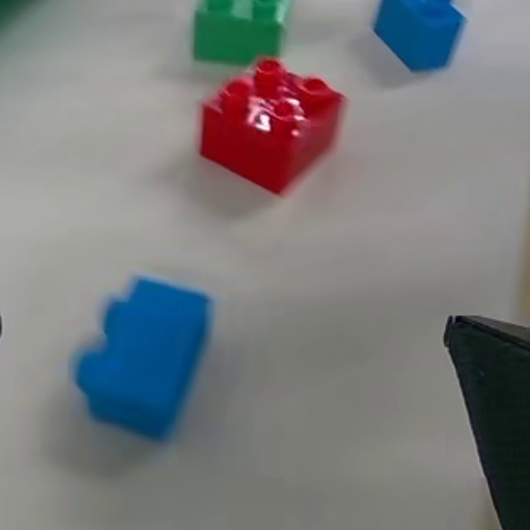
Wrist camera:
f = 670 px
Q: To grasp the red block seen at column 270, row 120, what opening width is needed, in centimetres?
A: 3.8
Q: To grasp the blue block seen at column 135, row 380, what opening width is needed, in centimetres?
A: 2.2
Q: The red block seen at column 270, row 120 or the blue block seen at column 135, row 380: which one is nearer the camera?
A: blue block
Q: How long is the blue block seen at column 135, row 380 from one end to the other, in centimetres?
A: 3.5
